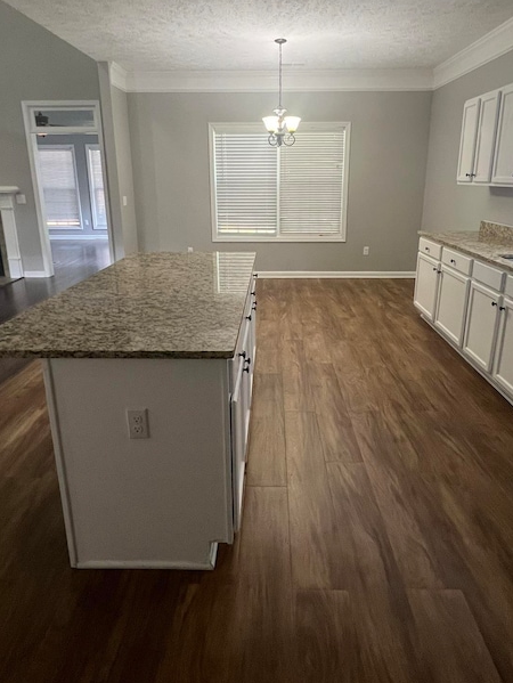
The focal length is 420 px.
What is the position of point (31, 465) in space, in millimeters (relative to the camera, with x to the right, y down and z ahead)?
(-1188, 635, 2349)

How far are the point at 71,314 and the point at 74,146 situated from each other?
372 inches

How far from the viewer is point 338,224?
229 inches

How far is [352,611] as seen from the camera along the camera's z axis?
158 centimetres

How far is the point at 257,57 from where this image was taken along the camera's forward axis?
176 inches

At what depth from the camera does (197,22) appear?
3.35 meters

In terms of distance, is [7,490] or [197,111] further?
[197,111]

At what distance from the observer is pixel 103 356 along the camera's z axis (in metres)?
1.37

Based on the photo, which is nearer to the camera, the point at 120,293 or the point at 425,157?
the point at 120,293

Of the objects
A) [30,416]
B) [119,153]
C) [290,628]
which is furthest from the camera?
[119,153]

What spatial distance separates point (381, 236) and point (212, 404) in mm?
5093

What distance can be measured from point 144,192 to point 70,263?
241 centimetres

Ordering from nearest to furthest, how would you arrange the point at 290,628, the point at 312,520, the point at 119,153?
the point at 290,628 < the point at 312,520 < the point at 119,153

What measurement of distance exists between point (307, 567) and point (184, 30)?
4286mm

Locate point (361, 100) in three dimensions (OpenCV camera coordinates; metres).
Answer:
(1.43, -3.27, 5.20)

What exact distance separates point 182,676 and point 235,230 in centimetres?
526

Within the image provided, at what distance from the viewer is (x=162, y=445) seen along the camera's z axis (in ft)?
5.15

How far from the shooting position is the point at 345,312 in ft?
15.1

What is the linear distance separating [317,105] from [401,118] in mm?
1163

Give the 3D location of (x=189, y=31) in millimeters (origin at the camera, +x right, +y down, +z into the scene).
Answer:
(-629, -2929, 3593)

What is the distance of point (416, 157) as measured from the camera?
17.8 feet

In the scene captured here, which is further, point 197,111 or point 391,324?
point 197,111

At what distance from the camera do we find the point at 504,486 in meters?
2.12
